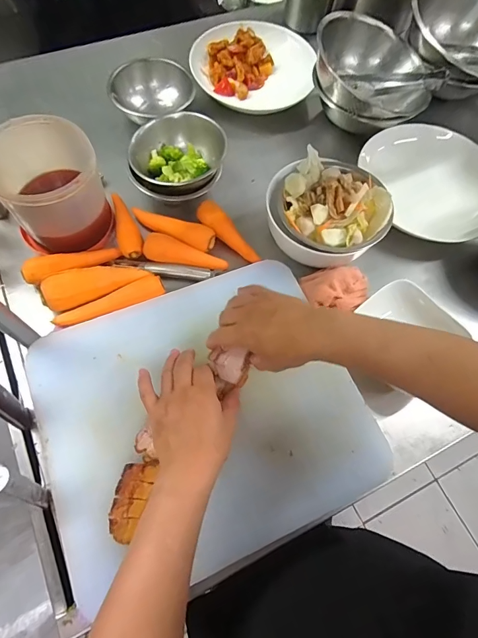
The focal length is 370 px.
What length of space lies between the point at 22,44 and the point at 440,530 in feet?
7.939

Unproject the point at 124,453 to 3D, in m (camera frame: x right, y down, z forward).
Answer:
(-0.143, 0.168, 0.460)

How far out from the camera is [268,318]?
39.3 centimetres

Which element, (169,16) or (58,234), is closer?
(58,234)

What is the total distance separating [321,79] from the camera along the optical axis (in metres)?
0.669

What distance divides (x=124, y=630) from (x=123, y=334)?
32.3 centimetres

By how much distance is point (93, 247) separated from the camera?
0.590 m

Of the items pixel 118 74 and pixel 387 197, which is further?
pixel 118 74

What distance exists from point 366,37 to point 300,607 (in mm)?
883

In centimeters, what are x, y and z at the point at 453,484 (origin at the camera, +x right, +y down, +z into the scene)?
(72.7, 56.2, 125.0)

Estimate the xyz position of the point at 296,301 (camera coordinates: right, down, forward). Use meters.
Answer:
(0.061, -0.018, 0.389)

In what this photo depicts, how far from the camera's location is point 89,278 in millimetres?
523

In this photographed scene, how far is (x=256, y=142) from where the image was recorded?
0.755 m

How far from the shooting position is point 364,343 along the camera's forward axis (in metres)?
0.350

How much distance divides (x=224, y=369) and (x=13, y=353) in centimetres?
30.2

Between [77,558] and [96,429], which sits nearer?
[77,558]

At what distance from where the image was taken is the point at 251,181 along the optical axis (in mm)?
669

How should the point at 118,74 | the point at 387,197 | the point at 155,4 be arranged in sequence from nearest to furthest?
the point at 387,197 < the point at 118,74 < the point at 155,4

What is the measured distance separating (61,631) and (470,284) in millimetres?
748

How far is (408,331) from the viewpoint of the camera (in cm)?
33.9

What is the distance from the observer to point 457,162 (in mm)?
671

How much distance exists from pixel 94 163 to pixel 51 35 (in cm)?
95.1

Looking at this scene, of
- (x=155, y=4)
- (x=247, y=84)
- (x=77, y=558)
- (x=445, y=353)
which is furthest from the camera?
(x=155, y=4)
